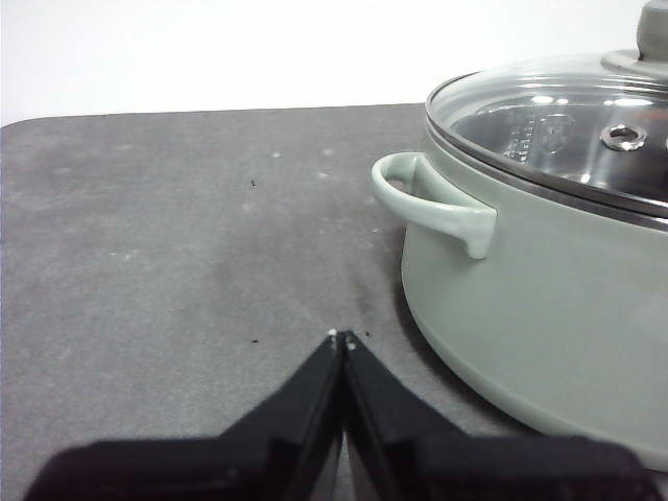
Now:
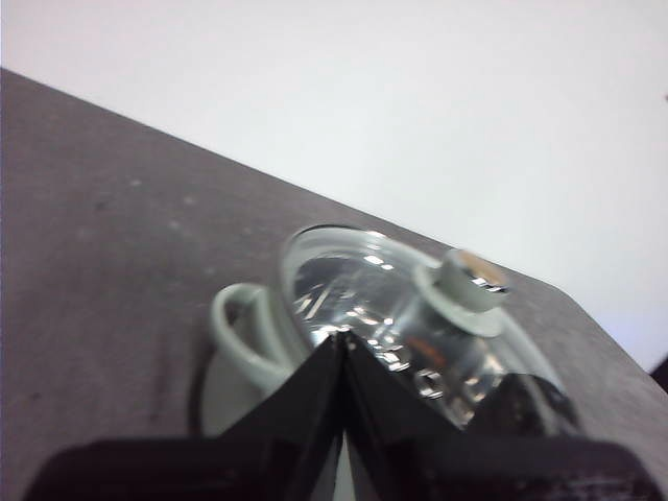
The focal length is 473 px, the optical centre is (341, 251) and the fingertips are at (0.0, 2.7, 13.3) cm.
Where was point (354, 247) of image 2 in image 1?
[511, 94]
